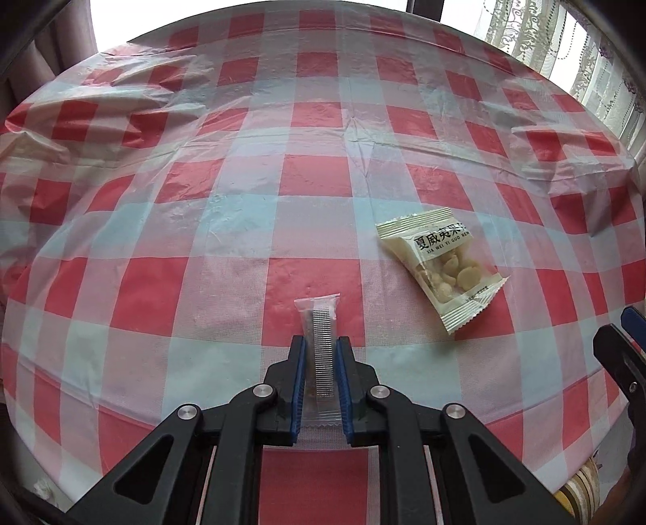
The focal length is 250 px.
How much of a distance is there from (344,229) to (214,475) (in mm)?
154

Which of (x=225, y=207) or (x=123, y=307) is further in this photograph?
(x=225, y=207)

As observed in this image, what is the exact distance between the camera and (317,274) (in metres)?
0.149

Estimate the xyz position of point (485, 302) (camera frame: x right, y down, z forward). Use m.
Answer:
(0.099, 0.014, 0.123)

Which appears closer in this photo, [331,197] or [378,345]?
[378,345]

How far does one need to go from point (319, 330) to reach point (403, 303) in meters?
0.056

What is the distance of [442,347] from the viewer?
0.425 feet

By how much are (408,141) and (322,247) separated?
0.171 m

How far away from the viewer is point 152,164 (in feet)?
0.669

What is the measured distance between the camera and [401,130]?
23.1cm

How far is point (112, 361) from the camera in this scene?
11.5 centimetres

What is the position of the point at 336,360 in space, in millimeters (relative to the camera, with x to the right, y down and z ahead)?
(8, 38, 113)

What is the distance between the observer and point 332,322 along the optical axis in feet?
0.404

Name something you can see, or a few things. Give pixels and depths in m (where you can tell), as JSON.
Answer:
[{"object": "white nut packet", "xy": [441, 268], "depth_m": 0.136}, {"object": "small clear snack packet", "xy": [320, 355]}]

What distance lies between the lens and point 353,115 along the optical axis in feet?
0.780

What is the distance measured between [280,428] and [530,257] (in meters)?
0.238

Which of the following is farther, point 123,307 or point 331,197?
point 331,197

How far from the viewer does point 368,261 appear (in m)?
0.155
